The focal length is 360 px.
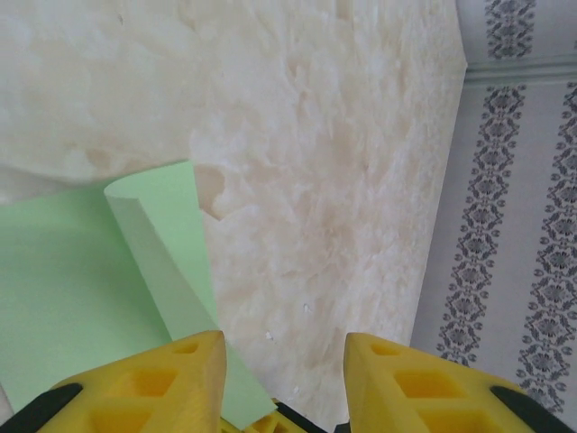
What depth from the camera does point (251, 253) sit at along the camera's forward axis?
22.6 centimetres

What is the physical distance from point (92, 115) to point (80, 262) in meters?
0.057

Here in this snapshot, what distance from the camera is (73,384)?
0.064 meters

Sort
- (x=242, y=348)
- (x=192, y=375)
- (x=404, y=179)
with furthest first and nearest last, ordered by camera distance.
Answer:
(x=404, y=179)
(x=242, y=348)
(x=192, y=375)

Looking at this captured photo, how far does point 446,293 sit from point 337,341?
41.9 cm

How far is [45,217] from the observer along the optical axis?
12.5 cm

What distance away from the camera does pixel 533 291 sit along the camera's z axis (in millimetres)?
620

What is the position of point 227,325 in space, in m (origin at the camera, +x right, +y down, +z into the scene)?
(-0.034, 0.065, 0.217)

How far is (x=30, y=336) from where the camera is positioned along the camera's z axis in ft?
0.415

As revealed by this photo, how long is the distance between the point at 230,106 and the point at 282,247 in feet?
0.349

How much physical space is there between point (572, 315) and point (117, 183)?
72.8 centimetres

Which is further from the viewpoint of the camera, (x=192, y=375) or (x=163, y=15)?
(x=163, y=15)

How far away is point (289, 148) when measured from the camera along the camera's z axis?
0.795 feet

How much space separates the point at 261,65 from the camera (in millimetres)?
207

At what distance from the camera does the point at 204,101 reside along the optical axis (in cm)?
17.6

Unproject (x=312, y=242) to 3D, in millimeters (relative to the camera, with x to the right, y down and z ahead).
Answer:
(24, 18, 288)

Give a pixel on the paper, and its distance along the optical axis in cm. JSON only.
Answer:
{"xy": [72, 289], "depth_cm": 13.7}

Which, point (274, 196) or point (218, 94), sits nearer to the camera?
point (218, 94)
